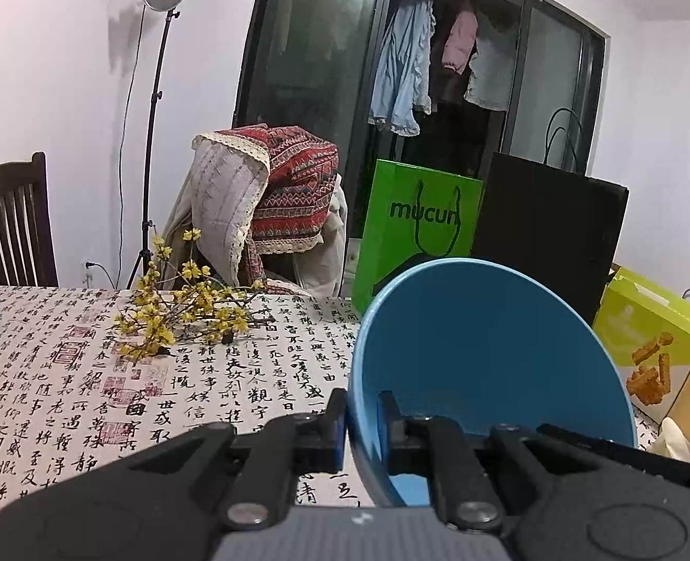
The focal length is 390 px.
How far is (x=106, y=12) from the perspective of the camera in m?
1.14

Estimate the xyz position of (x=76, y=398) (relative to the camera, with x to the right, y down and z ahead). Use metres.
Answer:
(-0.325, 0.135, 0.374)

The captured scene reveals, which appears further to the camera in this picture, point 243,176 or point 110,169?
point 110,169

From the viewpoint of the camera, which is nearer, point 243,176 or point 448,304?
point 448,304

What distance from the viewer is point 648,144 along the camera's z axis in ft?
7.16

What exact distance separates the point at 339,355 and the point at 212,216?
67.0 centimetres

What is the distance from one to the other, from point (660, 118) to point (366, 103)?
7.348 ft

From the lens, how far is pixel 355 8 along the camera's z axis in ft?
5.99

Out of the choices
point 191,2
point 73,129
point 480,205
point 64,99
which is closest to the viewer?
point 480,205

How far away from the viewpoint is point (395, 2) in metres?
2.35

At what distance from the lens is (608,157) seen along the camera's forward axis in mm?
2403

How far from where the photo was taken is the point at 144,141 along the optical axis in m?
1.58

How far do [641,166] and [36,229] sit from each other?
138.73 inches

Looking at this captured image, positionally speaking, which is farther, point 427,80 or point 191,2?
point 427,80

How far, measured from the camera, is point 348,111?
2.05m

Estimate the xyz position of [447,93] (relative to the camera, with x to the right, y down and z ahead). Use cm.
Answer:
(79.3, -150.0, 281.0)

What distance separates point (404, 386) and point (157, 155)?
180.6 centimetres

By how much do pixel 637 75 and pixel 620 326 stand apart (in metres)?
3.00

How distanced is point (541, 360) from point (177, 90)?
6.199 feet

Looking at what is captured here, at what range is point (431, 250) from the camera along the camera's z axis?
670 mm

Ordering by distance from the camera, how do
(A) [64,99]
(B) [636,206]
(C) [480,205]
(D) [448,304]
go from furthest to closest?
(B) [636,206] > (A) [64,99] > (C) [480,205] > (D) [448,304]

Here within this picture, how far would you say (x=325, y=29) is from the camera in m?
1.85

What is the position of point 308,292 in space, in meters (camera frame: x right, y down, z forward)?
(-0.125, 0.042, 1.348)
